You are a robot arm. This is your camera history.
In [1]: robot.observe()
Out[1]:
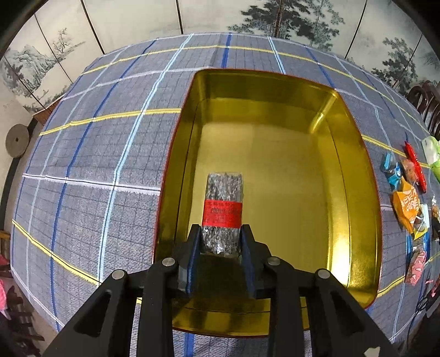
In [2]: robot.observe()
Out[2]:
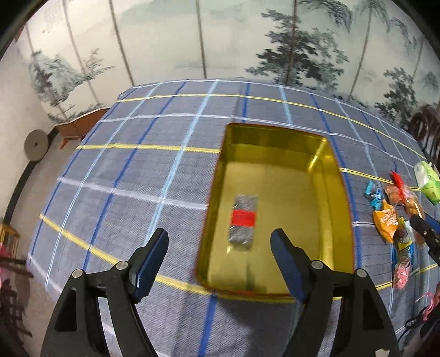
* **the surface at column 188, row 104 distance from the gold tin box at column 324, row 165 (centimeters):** 33.8
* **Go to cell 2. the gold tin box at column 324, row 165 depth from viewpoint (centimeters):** 24.4
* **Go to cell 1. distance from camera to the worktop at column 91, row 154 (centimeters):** 17.8
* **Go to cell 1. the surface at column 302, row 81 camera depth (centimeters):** 15.1
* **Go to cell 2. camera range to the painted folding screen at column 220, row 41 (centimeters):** 66.4
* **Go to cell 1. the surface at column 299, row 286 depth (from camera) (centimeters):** 6.2
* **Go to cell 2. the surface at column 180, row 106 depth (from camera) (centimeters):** 38.5
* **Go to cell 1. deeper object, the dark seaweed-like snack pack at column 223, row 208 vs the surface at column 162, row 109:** surface at column 162, row 109
